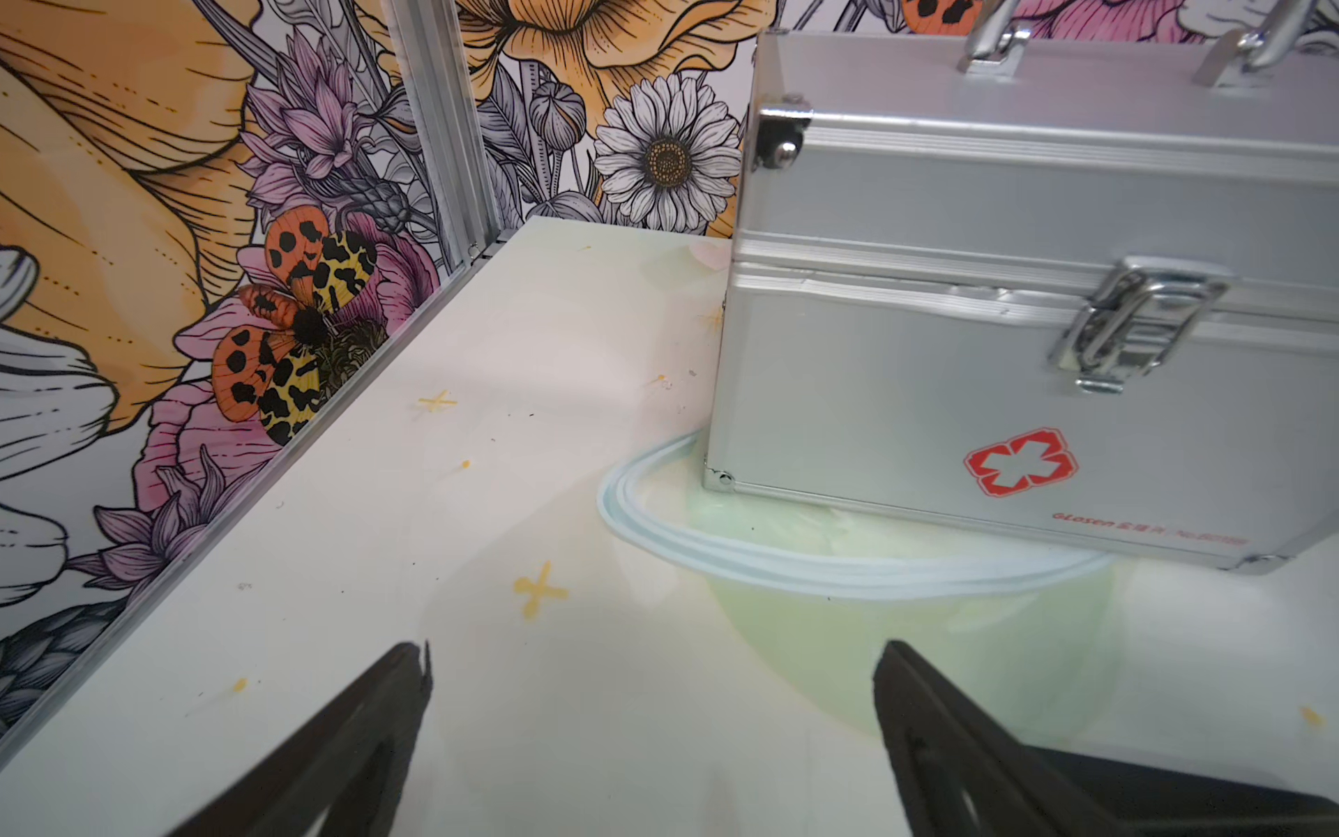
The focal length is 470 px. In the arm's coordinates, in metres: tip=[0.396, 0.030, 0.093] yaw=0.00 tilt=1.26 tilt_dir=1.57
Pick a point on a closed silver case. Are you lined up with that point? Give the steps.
Closed silver case: pixel (1016, 291)
Where the gripper would land, going straight down: (654, 772)
Gap right in the image ≈ 0.112 m
Gap up in the image ≈ 0.095 m
Image right, in the arm's axes = (cos(yaw), sin(yaw)) = (cos(0.00), sin(0.00)) = (1.000, 0.000)
Image up, in the arm's axes = (-sin(yaw), cos(yaw)) = (0.000, 1.000)
Move = gap right × image right + gap up × image up = 0.112 × (1.000, 0.000) + 0.095 × (0.000, 1.000) = (0.112, 0.095) m
Goal = tip + move = (0.396, 0.030) + (0.112, 0.095) = (0.508, 0.125) m
Length of the move = √(0.112² + 0.095²) = 0.147 m
Lined up (within 0.02 m)? 0.147 ≥ 0.02, so no
